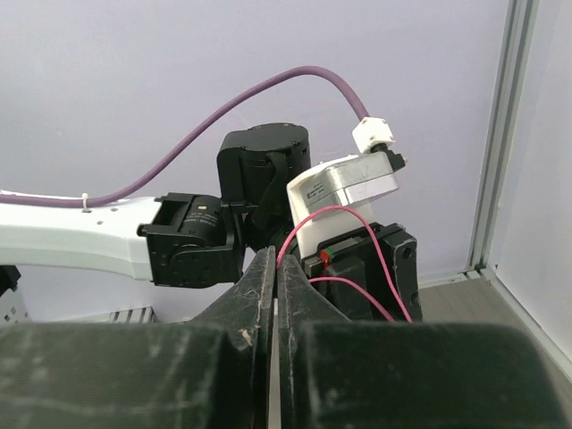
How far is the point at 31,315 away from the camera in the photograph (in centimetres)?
81.6

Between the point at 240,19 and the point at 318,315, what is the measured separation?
57.4cm

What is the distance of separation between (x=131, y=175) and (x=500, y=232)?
0.710 metres

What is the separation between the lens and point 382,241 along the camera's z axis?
9.75 inches

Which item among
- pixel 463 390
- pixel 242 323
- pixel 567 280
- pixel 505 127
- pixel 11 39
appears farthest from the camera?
pixel 505 127

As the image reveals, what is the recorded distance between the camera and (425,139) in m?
0.697

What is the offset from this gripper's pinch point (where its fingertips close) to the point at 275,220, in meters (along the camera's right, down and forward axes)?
(-0.004, -0.013, 0.151)

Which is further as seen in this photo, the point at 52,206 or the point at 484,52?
the point at 484,52

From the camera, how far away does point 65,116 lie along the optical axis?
0.610 meters

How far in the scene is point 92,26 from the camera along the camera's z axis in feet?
1.799

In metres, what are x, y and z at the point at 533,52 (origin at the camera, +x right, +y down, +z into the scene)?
(0.386, -0.254, 0.601)

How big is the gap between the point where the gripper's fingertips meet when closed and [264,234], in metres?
0.162

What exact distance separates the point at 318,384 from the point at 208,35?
61.8cm

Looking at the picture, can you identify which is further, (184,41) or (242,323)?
(184,41)

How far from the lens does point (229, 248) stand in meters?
0.303

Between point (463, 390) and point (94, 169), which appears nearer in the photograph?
point (463, 390)

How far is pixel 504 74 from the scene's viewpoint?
0.635m

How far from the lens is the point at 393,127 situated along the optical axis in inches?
26.71

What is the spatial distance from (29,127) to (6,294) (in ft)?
1.087

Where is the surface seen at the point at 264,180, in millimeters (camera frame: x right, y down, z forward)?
(-16, -25, 283)

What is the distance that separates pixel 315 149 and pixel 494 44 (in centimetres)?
33.4

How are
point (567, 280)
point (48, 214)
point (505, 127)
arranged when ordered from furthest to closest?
point (505, 127)
point (567, 280)
point (48, 214)

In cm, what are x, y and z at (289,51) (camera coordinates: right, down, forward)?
(0.4, -25.1, 59.4)

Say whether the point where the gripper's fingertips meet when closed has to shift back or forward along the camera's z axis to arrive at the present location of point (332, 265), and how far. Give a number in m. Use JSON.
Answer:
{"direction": "forward", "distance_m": 0.081}

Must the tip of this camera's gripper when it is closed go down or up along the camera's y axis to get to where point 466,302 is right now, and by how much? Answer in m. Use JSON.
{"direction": "down", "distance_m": 0.153}

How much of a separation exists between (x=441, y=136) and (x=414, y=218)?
17.5 centimetres

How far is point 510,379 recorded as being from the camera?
32mm
